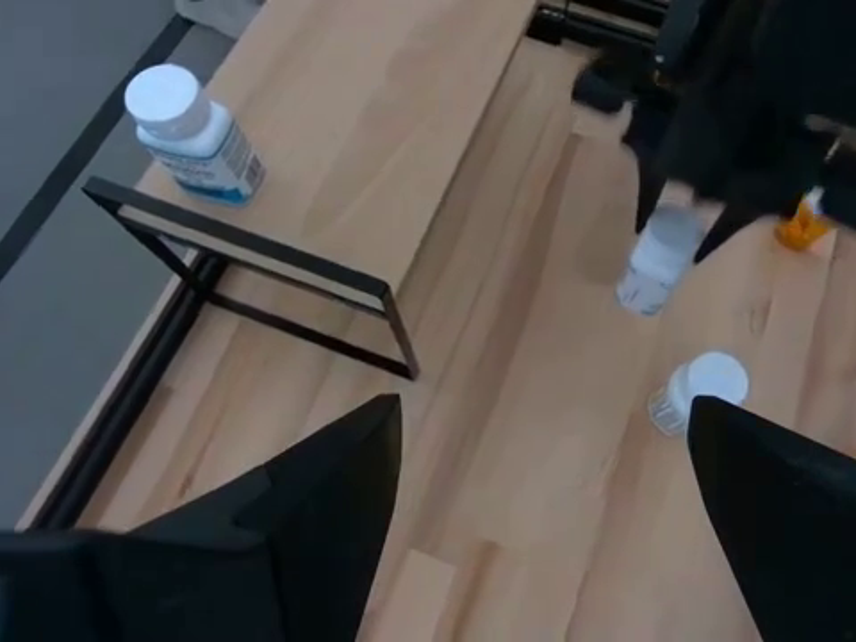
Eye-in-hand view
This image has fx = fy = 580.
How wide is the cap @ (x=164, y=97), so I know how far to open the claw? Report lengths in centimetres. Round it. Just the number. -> 4
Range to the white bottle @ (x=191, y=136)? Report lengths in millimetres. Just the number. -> 323
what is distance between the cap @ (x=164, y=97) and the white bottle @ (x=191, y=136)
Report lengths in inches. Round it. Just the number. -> 1
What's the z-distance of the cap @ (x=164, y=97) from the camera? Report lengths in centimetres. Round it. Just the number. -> 31
